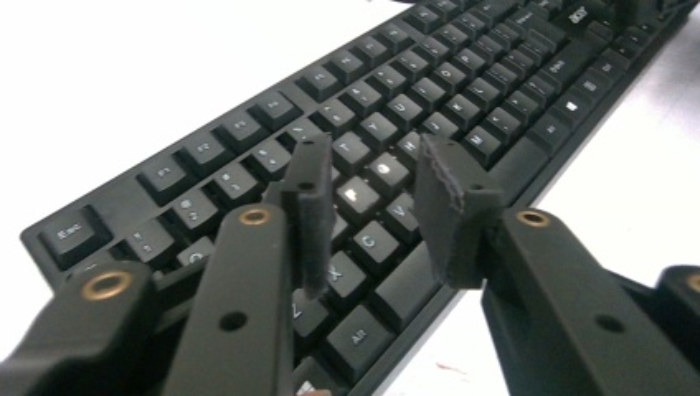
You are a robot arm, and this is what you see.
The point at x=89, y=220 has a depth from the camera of 13.3 cm.
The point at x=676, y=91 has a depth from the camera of 23.4 cm.
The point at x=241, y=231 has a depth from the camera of 7.2 cm.
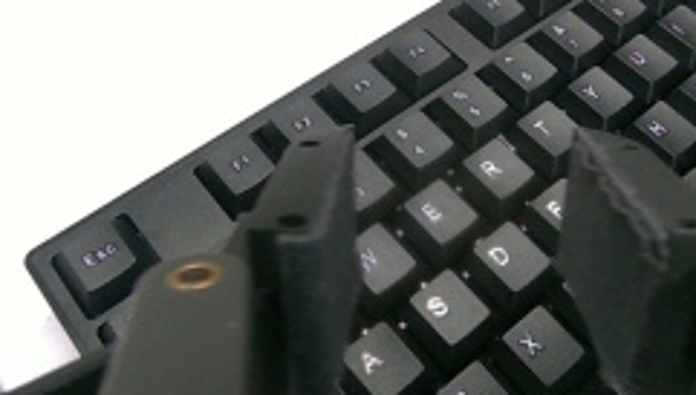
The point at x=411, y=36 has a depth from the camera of 17.5 cm.
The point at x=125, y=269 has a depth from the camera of 14.4 cm.
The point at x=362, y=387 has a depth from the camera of 12.6 cm.
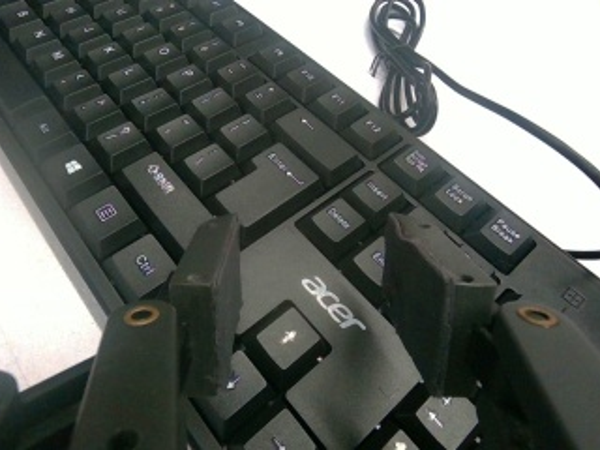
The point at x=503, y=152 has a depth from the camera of 19.3 cm.
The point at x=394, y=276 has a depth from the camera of 9.1 cm.
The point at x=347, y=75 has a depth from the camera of 21.4 cm.
